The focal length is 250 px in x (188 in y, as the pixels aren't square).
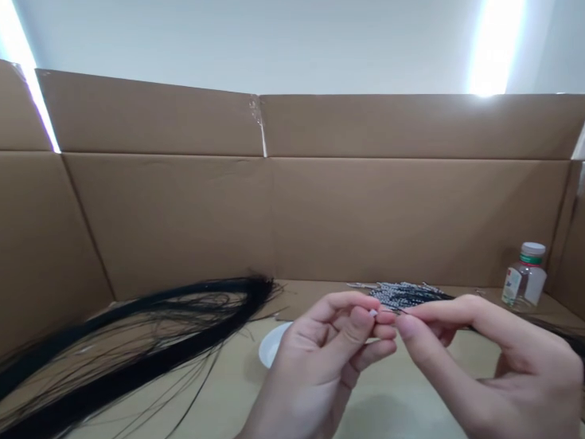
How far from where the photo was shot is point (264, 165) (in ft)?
2.09

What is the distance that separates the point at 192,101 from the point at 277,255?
517 mm

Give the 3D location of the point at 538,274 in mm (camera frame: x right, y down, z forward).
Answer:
(537, 168, 446)

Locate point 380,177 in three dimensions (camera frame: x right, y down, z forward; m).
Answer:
(0.220, -0.140, 0.586)

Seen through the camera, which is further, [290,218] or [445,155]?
[290,218]

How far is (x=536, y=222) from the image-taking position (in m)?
0.49

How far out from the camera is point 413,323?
13.7 cm

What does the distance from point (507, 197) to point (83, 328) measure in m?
1.01

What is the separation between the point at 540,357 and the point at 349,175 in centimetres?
56.3

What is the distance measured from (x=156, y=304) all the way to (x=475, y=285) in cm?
79.9

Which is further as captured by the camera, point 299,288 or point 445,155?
point 299,288

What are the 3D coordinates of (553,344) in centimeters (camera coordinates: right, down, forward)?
(12.4, 8.1, 9.8)

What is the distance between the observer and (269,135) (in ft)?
2.00

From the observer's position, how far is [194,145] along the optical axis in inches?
24.58

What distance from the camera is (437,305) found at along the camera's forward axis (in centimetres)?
13.2

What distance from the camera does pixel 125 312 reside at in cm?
68.6

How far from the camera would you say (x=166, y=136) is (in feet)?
2.04

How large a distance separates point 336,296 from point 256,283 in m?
0.56

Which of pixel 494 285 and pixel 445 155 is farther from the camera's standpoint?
pixel 494 285

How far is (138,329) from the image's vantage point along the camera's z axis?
0.60 m

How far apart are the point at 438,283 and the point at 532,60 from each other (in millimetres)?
837
